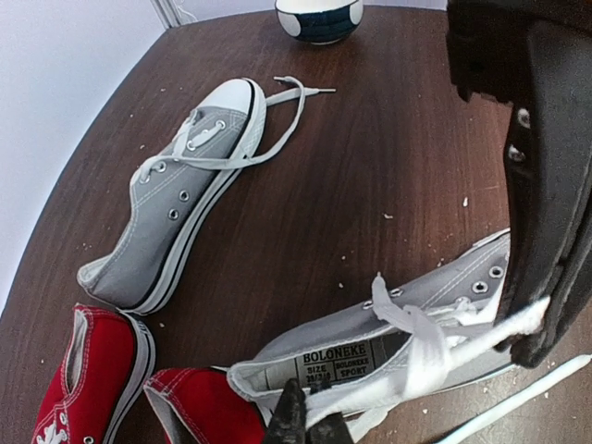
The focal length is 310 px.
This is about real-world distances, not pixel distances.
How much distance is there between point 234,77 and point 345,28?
6.12 inches

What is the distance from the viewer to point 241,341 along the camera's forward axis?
8.60 inches

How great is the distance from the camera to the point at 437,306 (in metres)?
0.155

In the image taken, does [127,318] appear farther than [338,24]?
No

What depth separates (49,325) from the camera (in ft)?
0.837

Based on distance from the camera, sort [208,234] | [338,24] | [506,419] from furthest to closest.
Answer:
[338,24]
[208,234]
[506,419]

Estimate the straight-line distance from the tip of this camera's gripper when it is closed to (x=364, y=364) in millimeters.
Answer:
94

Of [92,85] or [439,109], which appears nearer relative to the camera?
[439,109]

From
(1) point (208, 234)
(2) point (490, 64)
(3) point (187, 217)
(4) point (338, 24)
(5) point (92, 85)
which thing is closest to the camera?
(2) point (490, 64)

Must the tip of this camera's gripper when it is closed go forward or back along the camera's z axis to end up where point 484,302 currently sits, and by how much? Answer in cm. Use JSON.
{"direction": "forward", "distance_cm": 5.2}

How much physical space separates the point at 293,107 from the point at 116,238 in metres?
0.235

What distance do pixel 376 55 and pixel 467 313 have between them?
32.6 cm

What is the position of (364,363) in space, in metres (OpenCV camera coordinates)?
(0.037, 0.081, 0.175)

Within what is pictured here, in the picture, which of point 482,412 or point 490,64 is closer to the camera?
point 490,64

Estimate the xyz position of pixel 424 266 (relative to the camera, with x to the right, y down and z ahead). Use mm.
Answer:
(89, 26, 219)

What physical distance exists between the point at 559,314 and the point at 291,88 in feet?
1.127

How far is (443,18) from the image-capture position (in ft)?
1.192

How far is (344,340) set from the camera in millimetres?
151

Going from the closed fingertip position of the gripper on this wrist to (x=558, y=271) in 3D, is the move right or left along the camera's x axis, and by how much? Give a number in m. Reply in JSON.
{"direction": "right", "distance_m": 0.054}

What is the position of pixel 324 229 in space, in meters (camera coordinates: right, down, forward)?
(0.016, -0.001, 0.247)

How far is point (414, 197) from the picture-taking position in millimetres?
244

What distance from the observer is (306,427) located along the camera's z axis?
69 millimetres

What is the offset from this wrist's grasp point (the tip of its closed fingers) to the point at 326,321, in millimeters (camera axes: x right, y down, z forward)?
(11, -2, 79)

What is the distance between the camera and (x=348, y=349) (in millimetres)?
179

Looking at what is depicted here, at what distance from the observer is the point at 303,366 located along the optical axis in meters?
0.176

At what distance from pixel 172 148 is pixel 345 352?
0.202 m

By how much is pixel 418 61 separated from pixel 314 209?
0.779 feet
